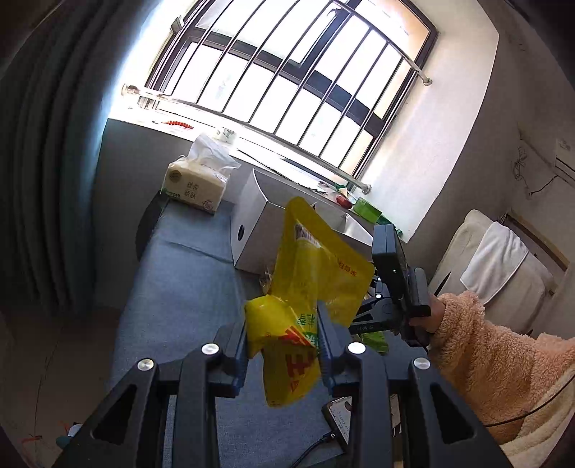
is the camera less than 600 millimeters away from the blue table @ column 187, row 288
yes
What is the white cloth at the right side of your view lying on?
The white cloth is draped over a pale, cushioned piece of furniture.
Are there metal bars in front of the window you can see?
Yes, there are metal bars in front of the window.
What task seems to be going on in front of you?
A yellow packet is being picked up, perhaps to move it into or out of the white box.
